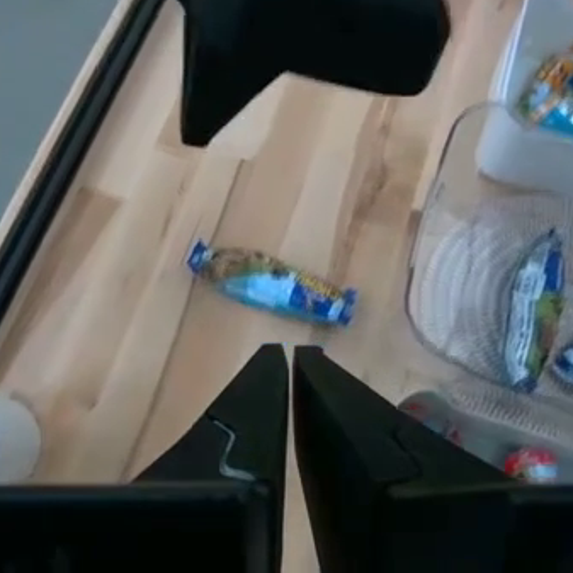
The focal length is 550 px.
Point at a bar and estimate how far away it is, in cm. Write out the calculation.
Pixel: (267, 281)
Opposite edges: (189, 253), (350, 317)
Apparent size = √((350 − 189)² + (317 − 253)²) = 173 px
Physical size ≈ 13.0 cm
Distance from the camera = focal length × physical size ÷ apparent size = 550 × 13.0 ÷ 173 = 41.3 cm
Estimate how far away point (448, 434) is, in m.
0.363
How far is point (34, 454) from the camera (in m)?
0.386
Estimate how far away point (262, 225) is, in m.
0.443
